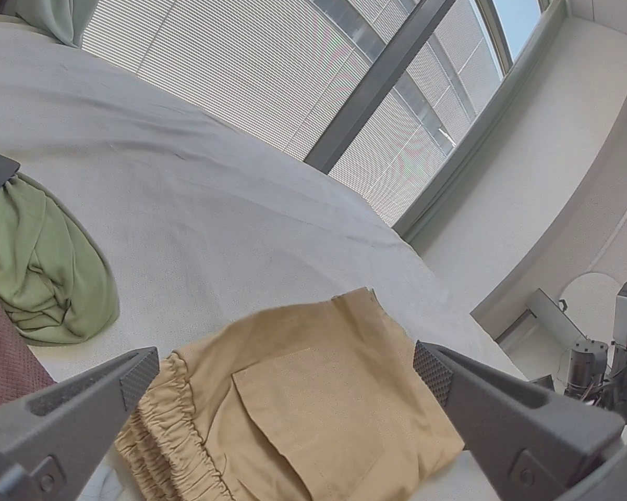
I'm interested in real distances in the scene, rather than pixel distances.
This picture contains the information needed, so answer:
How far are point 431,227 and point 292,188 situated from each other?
5.435 ft

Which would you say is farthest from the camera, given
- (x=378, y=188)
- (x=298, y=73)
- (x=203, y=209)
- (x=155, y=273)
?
(x=378, y=188)

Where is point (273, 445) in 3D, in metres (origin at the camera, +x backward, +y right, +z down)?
(-0.161, -0.024, 0.132)

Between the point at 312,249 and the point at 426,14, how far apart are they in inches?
60.05

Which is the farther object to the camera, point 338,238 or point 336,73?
point 336,73

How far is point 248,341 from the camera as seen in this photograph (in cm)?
20.2

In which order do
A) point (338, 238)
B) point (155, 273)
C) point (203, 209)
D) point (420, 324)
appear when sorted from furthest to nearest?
point (338, 238) > point (420, 324) > point (203, 209) > point (155, 273)

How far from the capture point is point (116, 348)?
0.164 meters

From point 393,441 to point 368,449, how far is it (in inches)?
1.84

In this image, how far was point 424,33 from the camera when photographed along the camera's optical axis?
112.3cm

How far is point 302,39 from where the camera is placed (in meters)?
1.017

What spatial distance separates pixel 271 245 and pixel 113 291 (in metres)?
0.273

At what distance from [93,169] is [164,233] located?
129 mm

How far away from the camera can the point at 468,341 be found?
0.741m

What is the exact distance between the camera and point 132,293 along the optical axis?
203 mm

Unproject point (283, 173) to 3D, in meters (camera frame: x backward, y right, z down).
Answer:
(-0.866, -0.098, -0.254)

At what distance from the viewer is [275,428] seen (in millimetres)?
172

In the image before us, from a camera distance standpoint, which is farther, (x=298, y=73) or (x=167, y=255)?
(x=298, y=73)

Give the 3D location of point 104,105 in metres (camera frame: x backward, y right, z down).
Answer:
(-0.379, -0.402, -0.272)

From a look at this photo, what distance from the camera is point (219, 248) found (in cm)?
33.4

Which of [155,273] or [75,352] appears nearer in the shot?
[75,352]

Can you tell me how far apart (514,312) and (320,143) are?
2164mm

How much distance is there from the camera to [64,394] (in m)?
0.045
